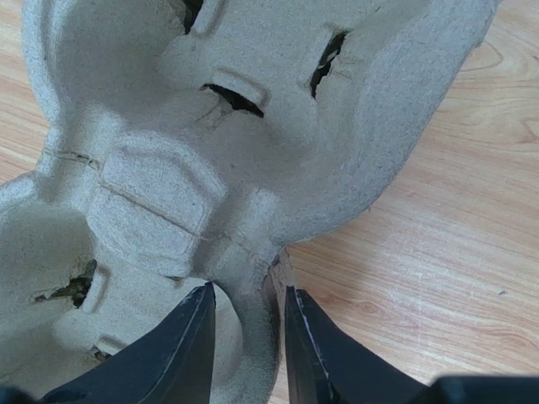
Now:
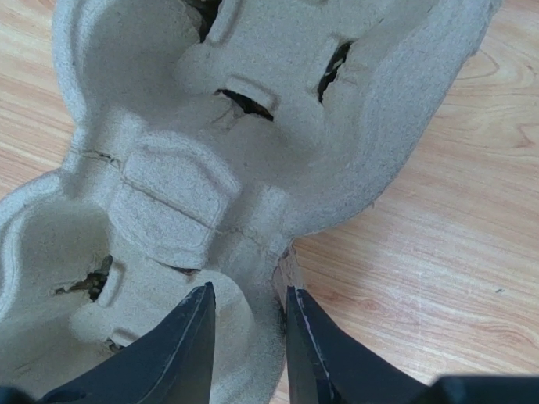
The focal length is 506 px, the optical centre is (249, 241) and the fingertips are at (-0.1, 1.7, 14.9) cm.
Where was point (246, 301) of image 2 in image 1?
[234, 311]
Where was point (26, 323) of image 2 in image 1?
[5, 333]
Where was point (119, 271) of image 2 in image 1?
[103, 276]
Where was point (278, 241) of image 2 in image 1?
[267, 249]
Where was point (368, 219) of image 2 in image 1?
[366, 218]
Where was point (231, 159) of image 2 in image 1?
[217, 160]
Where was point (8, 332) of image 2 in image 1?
out of view
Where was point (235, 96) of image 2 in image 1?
[223, 91]
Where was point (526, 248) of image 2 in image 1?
[530, 248]
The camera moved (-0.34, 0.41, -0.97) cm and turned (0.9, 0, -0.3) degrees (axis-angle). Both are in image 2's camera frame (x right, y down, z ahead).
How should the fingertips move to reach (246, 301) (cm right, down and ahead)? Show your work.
Match in image 1: (234, 311)
Lens distortion: small
With the camera's turn undone = (234, 311) rotated by (-0.9, 0, 0.3) degrees = (234, 319)
Shift in y = 319 - 301 = 18 px
Pixels from centre = 319 - 241 = 78 px
Depth = (focal length × move down - pixels from centre × move ahead) / shift = (506 × 0.41 - 78 × (-0.97)) / 18 = (207.46 - (-75.66)) / 18 = 283.12 / 18 = 15.7 cm
Right of the camera = (x - centre x) × depth / focal length = (246 - 249) × 15.7 / 506 = -0.1 cm
Down from the camera = (y - centre y) × depth / focal length = (301 - 241) × 15.7 / 506 = 1.9 cm
Offset = (right, down, depth) - fingertips = (-0.1, 1.9, 15.7) - (-0.1, 1.7, 14.9) = (0.0, 0.2, 0.8) cm
Between the fingers? yes
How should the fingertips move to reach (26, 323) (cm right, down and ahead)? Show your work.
Match in image 1: (5, 333)
Lens distortion: small
With the camera's turn undone = (5, 333) rotated by (-0.9, 0, 0.3) degrees = (4, 340)
Shift in x = 4 - 26 = -22 px
Pixels from centre = 4 - 249 = -245 px
Depth = (focal length × move right - pixels from centre × move ahead) / shift = (506 × (-0.34) - (-245) × (-0.97)) / (-22) = (-172.04 - 237.65) / (-22) = -409.69 / (-22) = 18.6 cm
Right of the camera = (x - centre x) × depth / focal length = (26 - 249) × 18.6 / 506 = -8.2 cm
Down from the camera = (y - centre y) × depth / focal length = (323 - 241) × 18.6 / 506 = 3.0 cm
Offset = (right, down, depth) - fingertips = (-8.2, 3.0, 18.6) - (-0.1, 1.7, 14.9) = (-8.1, 1.3, 3.7) cm
Between the fingers? no
